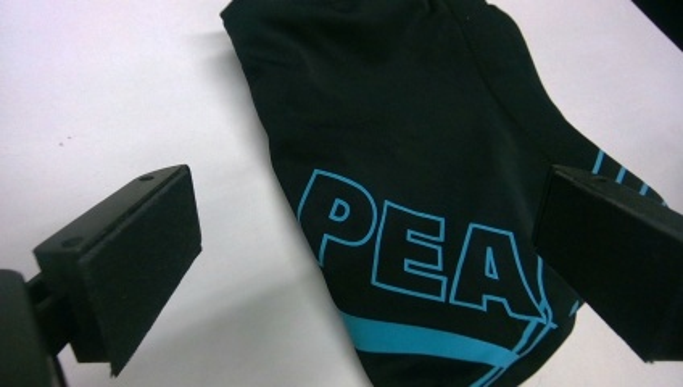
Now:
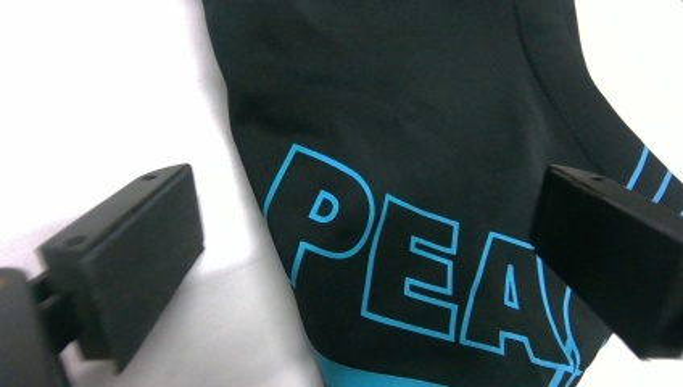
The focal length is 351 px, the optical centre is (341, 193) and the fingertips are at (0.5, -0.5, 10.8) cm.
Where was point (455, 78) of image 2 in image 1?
[433, 114]
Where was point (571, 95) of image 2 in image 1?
[533, 118]
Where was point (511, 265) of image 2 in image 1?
[490, 247]
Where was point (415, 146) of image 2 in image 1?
[405, 165]
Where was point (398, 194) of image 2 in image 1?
[394, 200]
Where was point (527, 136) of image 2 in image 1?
[496, 151]
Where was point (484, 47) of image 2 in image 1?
[454, 90]
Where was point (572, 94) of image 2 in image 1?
[534, 116]
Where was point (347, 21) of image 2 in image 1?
[346, 84]
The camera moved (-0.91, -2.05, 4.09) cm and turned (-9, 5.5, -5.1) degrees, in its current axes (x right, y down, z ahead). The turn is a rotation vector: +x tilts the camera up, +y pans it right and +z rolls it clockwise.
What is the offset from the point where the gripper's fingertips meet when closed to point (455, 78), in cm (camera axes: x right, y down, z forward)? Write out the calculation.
Same point in image 1: (433, 114)
Lens distortion: small
Without the rotation = (433, 114) rotated by (9, -5.5, 5.1) degrees = (410, 63)
Shift in x = 410 - 455 = -45 px
Pixels from centre = 410 - 341 = 69 px
Depth = (focal length * move right - pixels from centre * move ahead) / shift = (351 * (-0.91) - 69 * 4.09) / (-45) = (-319.41 - 282.21) / (-45) = -601.62 / (-45) = 13.4 cm
Right of the camera = (x - centre x) * depth / focal length = (455 - 341) * 13.4 / 351 = 4.4 cm
Down from the camera = (y - centre y) * depth / focal length = (78 - 193) * 13.4 / 351 = -4.4 cm
From the fingertips = (right, down, depth) - fingertips = (4.4, -4.4, 13.4) - (0.5, -0.5, 10.8) = (3.9, -3.9, 2.6) cm
Between the fingers? no
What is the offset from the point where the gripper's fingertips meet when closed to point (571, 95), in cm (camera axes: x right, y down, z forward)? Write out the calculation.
Same point in image 1: (533, 118)
Lens distortion: small
Without the rotation = (533, 118) rotated by (9, -5.5, 5.1) degrees = (506, 79)
Shift in x = 506 - 571 = -65 px
Pixels from centre = 506 - 341 = 165 px
Depth = (focal length * move right - pixels from centre * move ahead) / shift = (351 * (-0.91) - 165 * 4.09) / (-65) = (-319.41 - 674.85) / (-65) = -994.26 / (-65) = 15.3 cm
Right of the camera = (x - centre x) * depth / focal length = (571 - 341) * 15.3 / 351 = 10.0 cm
Down from the camera = (y - centre y) * depth / focal length = (95 - 193) * 15.3 / 351 = -4.3 cm
From the fingertips = (right, down, depth) - fingertips = (10.0, -4.3, 15.3) - (0.5, -0.5, 10.8) = (9.5, -3.8, 4.5) cm
Between the fingers? no
